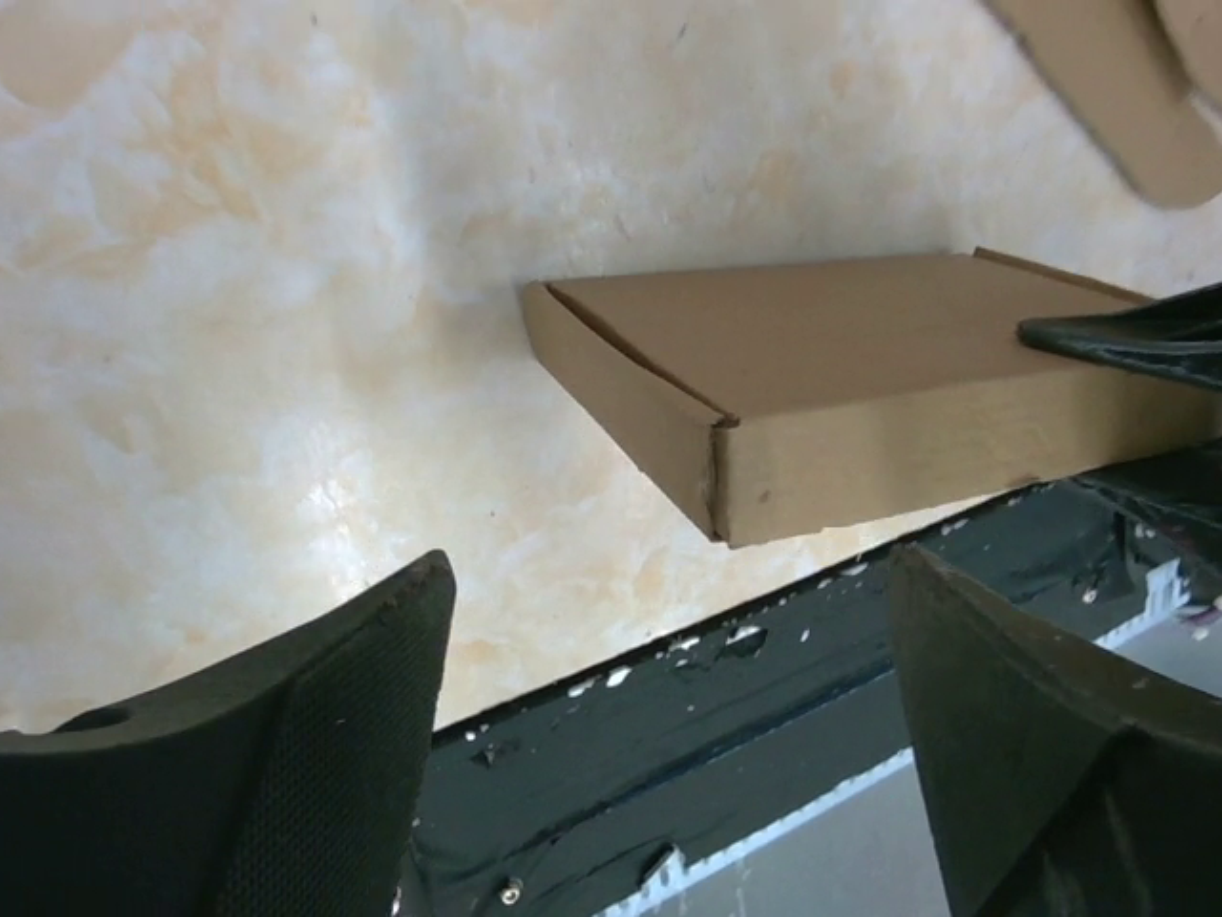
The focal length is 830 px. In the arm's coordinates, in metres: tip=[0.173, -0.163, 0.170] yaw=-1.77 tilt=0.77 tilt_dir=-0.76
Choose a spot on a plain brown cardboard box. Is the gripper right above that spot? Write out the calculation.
Plain brown cardboard box: at (825, 396)
Spot straight below the gripper: (462, 414)
Error right in the picture: about 0.057 m
Error up in the picture: about 0.023 m
Picture right, in the arm's axes = (cos(yaw), sin(yaw)) = (cos(-1.77), sin(-1.77)) = (-0.198, -0.980)
Picture up, in the arm's axes = (-sin(yaw), cos(yaw)) = (0.980, -0.198)
Move = error right * picture right + error up * picture up = 0.057 * (-0.198, -0.980) + 0.023 * (0.980, -0.198) = (0.011, -0.060) m
New position = tip + move = (0.173, -0.163) + (0.011, -0.060) = (0.184, -0.223) m
Distance to move = sqrt(0.011^2 + (-0.060)^2) = 0.061 m
Lined up (within 0.02 m)? 0.061 >= 0.02, so no
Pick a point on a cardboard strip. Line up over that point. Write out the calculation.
Cardboard strip: at (1096, 42)
Spot straight below the gripper: (462, 414)
Error right in the picture: about 0.297 m
Error up in the picture: about 0.153 m
Picture right, in the arm's axes = (cos(yaw), sin(yaw)) = (cos(-1.77), sin(-1.77)) = (-0.198, -0.980)
Picture up, in the arm's axes = (-sin(yaw), cos(yaw)) = (0.980, -0.198)
Move = error right * picture right + error up * picture up = 0.297 * (-0.198, -0.980) + 0.153 * (0.980, -0.198) = (0.091, -0.321) m
New position = tip + move = (0.173, -0.163) + (0.091, -0.321) = (0.264, -0.484) m
Distance to move = sqrt(0.091^2 + (-0.321)^2) = 0.334 m
Lined up before moving (within 0.02 m)? 0.334 >= 0.02, so no
